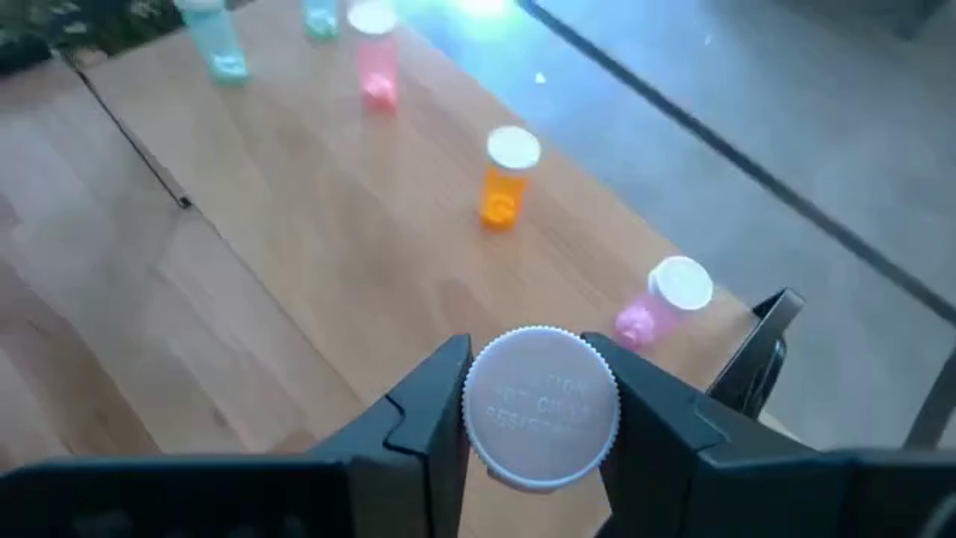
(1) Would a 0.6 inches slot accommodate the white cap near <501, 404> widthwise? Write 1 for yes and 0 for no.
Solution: 0
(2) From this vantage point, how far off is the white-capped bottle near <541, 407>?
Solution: 78 millimetres
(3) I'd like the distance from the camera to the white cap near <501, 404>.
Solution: 79 millimetres
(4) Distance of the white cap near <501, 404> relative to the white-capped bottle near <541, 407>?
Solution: 7 millimetres
